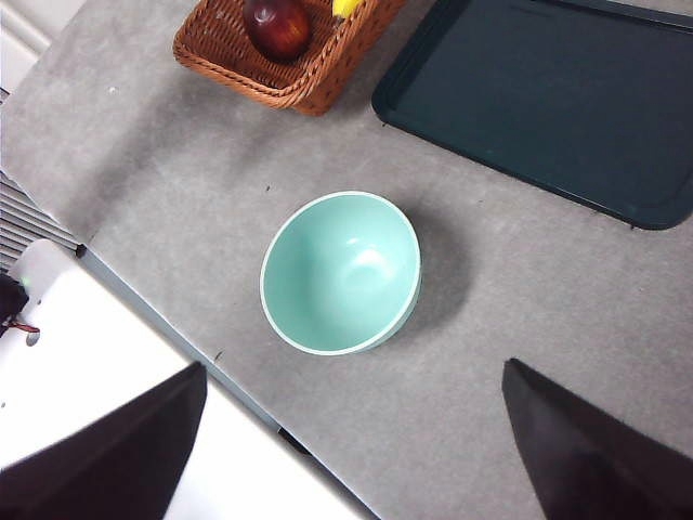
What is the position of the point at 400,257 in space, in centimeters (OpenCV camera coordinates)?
(3.4, -0.1, 37.2)

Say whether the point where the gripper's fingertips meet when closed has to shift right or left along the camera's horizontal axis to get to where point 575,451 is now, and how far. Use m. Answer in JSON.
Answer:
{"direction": "right", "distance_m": 0.039}

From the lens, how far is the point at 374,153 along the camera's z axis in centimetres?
42.8

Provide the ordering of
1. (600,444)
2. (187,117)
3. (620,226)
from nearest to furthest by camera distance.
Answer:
(600,444) < (620,226) < (187,117)

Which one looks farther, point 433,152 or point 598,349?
point 433,152

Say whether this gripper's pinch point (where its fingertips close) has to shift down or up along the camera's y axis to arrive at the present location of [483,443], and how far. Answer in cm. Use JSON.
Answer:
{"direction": "down", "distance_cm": 9.0}

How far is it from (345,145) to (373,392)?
0.720ft

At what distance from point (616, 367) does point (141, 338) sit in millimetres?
386

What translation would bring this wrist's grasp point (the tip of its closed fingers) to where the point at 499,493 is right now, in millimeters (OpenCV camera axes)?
(88, 115, 180)

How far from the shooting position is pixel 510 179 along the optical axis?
0.372 metres

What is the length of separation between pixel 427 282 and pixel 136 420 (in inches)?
11.58

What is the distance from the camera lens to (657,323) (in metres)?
0.303

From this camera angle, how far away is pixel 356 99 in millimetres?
456

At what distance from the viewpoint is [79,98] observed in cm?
62.4

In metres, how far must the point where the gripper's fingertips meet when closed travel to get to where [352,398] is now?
0.247

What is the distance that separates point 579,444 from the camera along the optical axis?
0.286 feet

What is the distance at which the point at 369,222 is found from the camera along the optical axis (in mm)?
378

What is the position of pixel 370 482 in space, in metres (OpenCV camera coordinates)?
(0.011, 0.152, 0.333)

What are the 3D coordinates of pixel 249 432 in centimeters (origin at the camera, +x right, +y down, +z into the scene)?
(-8.2, 13.5, 37.9)

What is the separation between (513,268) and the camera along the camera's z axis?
0.348 m

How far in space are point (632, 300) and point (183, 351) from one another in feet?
1.156

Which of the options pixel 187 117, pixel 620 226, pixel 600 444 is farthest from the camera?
pixel 187 117

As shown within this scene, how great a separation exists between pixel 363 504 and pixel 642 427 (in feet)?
0.605

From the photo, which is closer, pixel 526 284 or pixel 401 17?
pixel 526 284

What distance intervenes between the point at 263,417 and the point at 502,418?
0.611 ft

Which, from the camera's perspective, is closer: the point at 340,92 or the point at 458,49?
the point at 458,49

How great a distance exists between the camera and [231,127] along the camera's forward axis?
1.653ft
